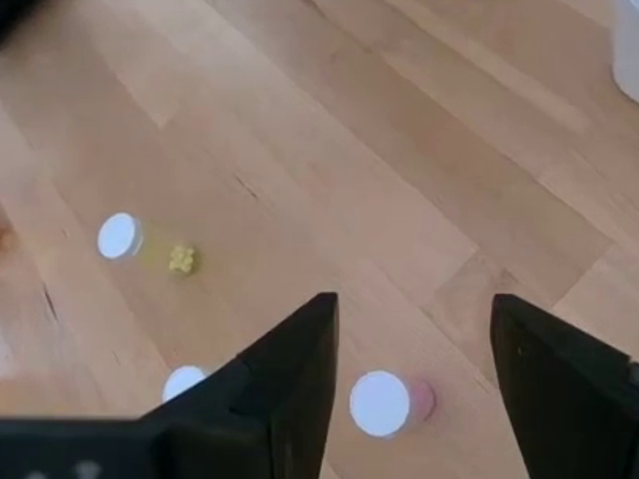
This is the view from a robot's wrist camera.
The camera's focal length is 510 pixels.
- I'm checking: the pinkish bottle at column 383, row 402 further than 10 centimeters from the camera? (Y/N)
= Y
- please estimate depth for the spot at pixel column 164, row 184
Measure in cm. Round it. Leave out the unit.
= 38
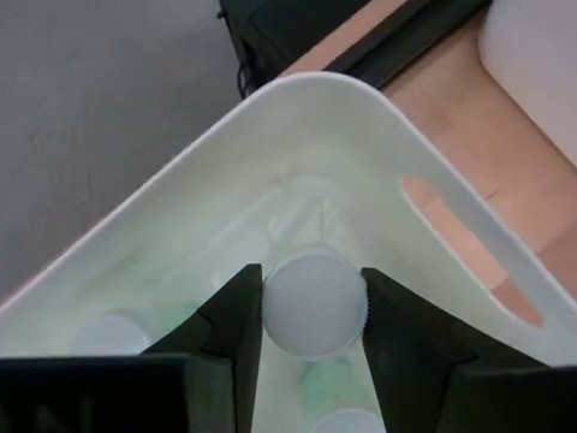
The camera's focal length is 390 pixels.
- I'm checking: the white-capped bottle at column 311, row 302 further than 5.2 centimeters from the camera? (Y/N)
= Y
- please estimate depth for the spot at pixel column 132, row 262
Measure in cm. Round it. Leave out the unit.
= 14
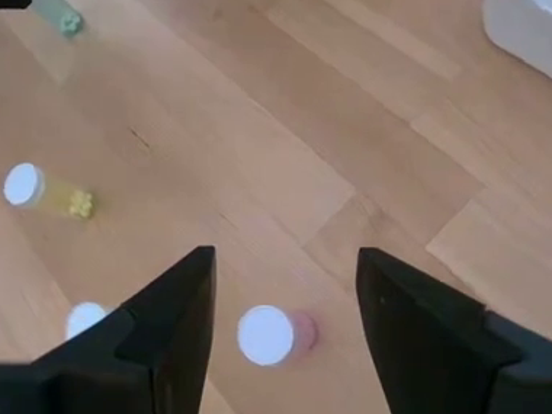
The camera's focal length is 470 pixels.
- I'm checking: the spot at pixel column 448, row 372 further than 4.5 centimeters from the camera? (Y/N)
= Y
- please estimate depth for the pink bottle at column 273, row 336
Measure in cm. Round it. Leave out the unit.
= 21
